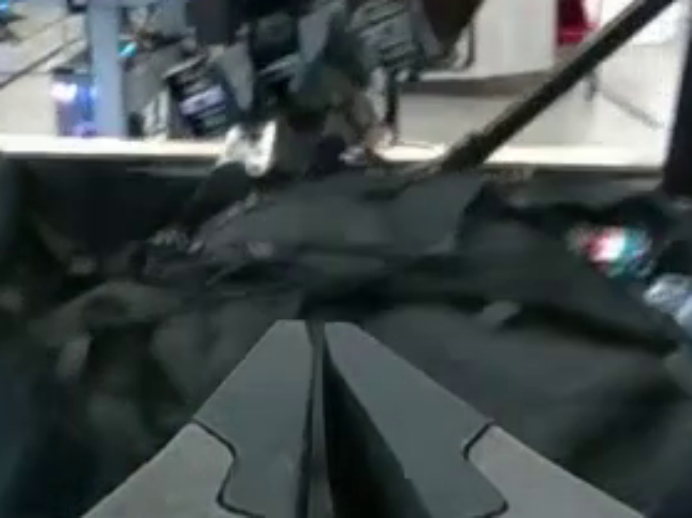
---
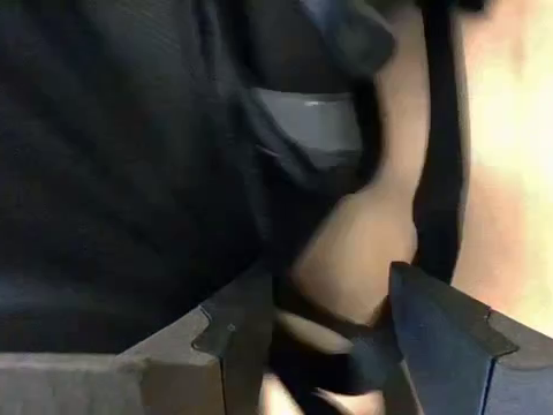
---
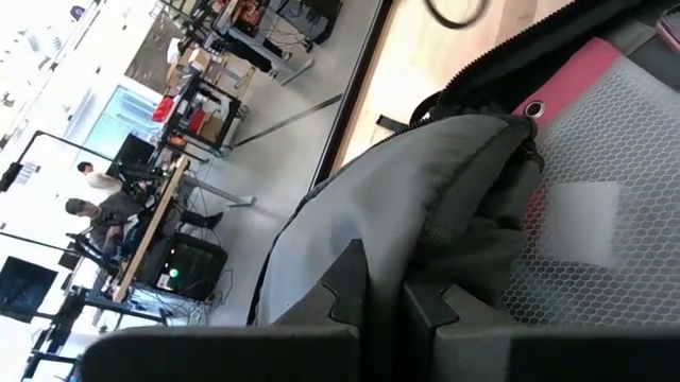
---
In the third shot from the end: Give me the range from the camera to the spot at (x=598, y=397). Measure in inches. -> Estimated at 10.4 inches.
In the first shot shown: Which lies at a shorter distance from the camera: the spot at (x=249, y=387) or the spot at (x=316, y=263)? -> The spot at (x=249, y=387) is closer to the camera.
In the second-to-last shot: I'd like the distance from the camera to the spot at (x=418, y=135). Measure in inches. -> It's 4.6 inches away.
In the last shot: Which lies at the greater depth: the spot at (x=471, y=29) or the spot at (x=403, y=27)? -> The spot at (x=403, y=27) is the more distant one.
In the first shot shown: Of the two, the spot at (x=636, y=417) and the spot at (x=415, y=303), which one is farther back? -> The spot at (x=415, y=303).
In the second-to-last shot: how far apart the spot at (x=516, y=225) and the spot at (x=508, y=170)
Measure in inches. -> That's roughly 0.7 inches.
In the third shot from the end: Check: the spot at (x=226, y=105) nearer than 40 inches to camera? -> yes
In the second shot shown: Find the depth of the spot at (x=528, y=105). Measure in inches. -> Roughly 4.3 inches.
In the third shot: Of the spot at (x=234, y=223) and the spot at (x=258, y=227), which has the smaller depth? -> the spot at (x=258, y=227)
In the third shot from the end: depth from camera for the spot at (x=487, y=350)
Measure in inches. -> Its depth is about 11.2 inches.
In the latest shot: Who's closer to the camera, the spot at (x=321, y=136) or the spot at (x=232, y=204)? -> Looks like the spot at (x=321, y=136).
